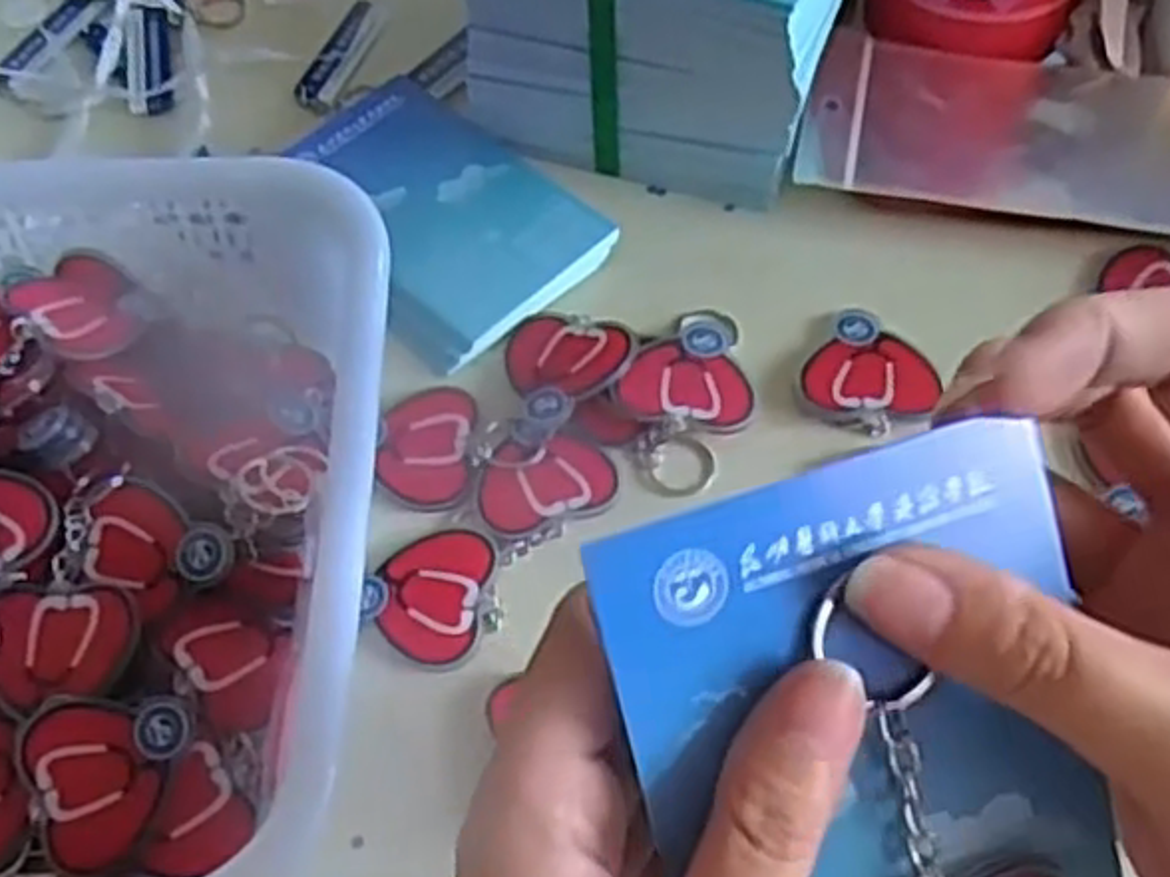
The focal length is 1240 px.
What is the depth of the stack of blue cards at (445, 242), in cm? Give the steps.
Opposite edges: (373, 89), (535, 315)
Real size ≈ 11.5 cm
Size in pixels = sqrt((535 - 373)^2 + (315 - 89)^2) = 278 px
Depth = focal length * real size / size in pixels = 1240 * 11.5 / 278 = 51.3 cm
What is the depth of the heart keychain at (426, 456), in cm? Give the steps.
Opposite edges: (428, 388), (428, 510)
Real size ≈ 4.5 cm
Size in pixels = 510 - 388 = 122 px
Depth = focal length * real size / size in pixels = 1240 * 4.5 / 122 = 45.7 cm
